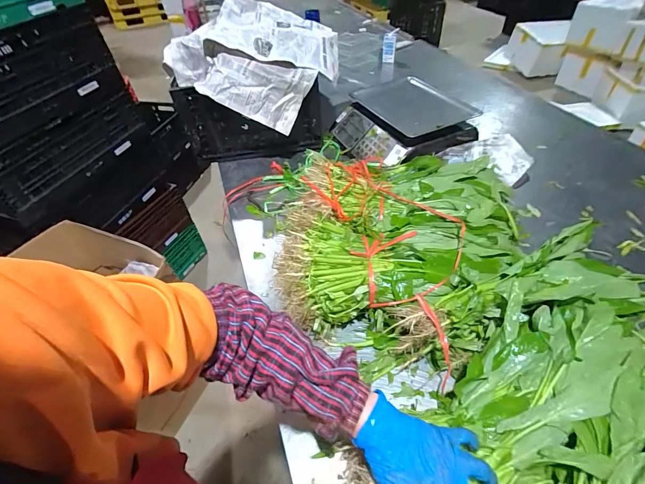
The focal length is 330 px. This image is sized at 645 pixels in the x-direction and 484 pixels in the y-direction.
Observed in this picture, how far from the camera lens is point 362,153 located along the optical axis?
971mm

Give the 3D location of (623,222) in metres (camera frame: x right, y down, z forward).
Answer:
(0.695, -0.046, 0.763)

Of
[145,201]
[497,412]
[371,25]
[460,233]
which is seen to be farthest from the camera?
[371,25]

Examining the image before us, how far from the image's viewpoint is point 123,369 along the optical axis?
0.247 meters

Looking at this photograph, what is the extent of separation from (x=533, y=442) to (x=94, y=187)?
144.5 centimetres

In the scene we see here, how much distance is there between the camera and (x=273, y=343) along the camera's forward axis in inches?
14.29

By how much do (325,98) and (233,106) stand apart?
1.904 ft

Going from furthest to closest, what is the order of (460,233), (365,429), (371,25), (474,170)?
(371,25), (474,170), (460,233), (365,429)

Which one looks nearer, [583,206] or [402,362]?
[402,362]

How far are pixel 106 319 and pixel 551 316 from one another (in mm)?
569

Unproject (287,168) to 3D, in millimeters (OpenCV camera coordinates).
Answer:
(-105, -217, 977)

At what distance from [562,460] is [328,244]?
421mm

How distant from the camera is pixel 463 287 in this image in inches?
21.73

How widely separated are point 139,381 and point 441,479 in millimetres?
314

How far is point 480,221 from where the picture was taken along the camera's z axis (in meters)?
0.691

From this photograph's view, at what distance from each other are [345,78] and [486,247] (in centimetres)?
113.2

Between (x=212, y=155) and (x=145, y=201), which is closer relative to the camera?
(x=212, y=155)

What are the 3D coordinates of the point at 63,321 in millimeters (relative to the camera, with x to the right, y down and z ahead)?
(-156, 48, 199)

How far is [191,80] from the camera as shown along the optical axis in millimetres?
885

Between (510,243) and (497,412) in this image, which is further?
(510,243)

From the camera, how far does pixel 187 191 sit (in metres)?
2.270

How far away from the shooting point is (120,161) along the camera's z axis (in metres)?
1.278

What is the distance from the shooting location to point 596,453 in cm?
37.5
